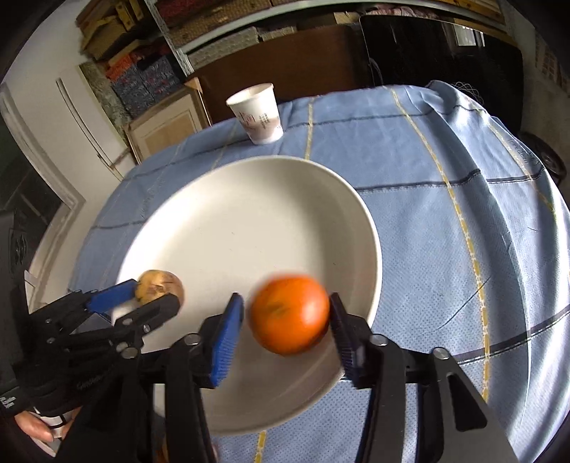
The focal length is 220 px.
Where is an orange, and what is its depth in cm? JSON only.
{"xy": [289, 309], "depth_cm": 9.8}
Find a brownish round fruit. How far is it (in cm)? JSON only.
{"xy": [155, 283], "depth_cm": 16.5}
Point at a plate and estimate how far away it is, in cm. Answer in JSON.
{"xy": [254, 219], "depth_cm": 21.6}
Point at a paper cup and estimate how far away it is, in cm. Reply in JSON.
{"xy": [254, 107], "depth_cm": 26.1}
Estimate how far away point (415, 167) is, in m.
0.202
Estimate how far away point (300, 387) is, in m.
0.104
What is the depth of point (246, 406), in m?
0.110
